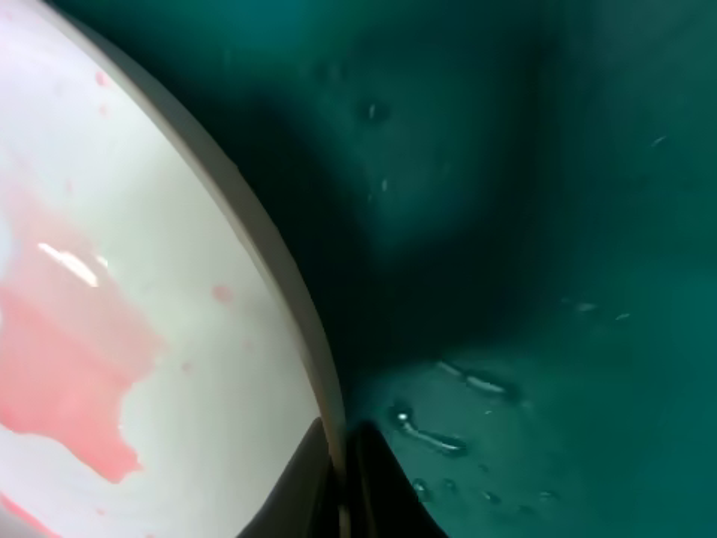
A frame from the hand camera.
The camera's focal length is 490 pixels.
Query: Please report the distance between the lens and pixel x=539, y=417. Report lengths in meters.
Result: 0.102 meters
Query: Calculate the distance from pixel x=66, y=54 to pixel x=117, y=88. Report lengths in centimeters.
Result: 1.5 centimeters
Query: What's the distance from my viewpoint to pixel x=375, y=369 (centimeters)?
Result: 10.8 centimeters
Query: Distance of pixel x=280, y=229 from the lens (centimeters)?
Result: 10.2 centimeters
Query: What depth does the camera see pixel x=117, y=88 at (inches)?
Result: 4.1 inches
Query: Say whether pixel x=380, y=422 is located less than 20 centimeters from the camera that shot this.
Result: Yes
